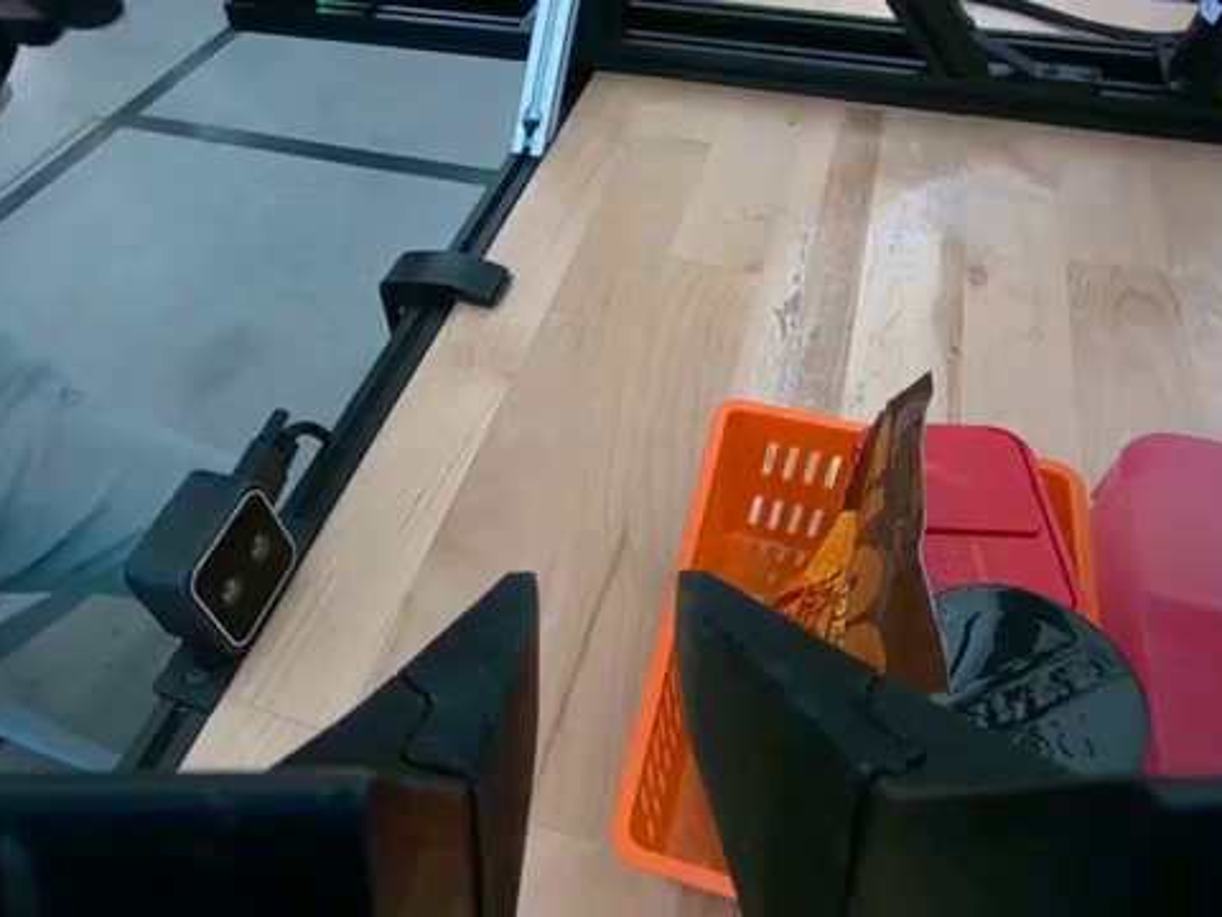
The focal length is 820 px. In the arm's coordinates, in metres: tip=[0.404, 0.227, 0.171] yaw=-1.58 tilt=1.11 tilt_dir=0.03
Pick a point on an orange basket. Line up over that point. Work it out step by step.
Orange basket: pixel (782, 454)
Spot straight below the gripper: (610, 863)
Offset right in the picture ≈ 0.066 m
Offset up in the picture ≈ 0.127 m
Picture right, in the arm's axes = (cos(yaw), sin(yaw)) = (cos(-1.58), sin(-1.58)) = (-0.009, -1.000)
Picture up, in the arm's axes = (-sin(yaw), cos(yaw)) = (1.000, -0.009)
Move = offset right · picture right + offset up · picture up = 0.066 · (-0.009, -1.000) + 0.127 · (1.000, -0.009) = (0.126, -0.067) m
Goal = tip + move = (0.404, 0.227) + (0.126, -0.067) = (0.530, 0.160) m
Distance to move = √(0.126² + (-0.067)²) = 0.143 m
Already lined up (within 0.02 m)? 0.143 ≥ 0.02, so no
